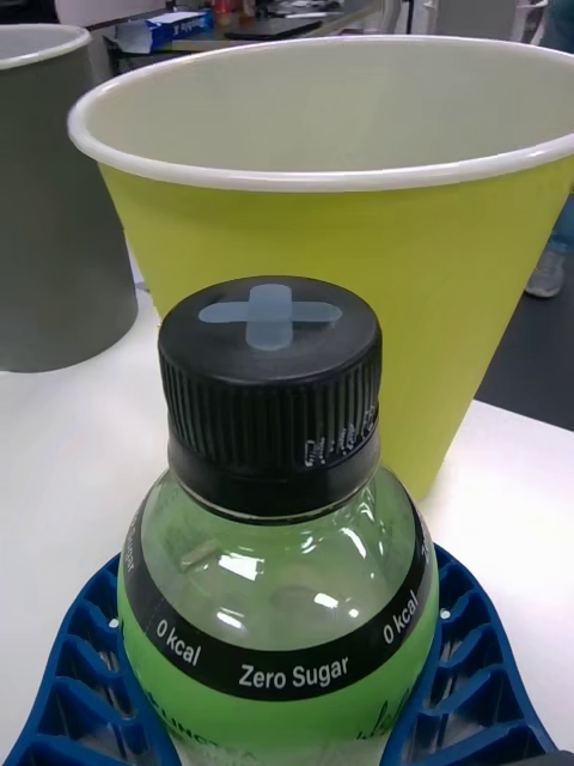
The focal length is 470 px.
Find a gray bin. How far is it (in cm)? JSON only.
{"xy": [65, 265], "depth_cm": 36.7}
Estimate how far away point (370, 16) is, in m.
2.057
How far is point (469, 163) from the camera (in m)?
0.116
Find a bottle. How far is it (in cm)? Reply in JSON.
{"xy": [274, 578], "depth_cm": 8.1}
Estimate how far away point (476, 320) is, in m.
0.172
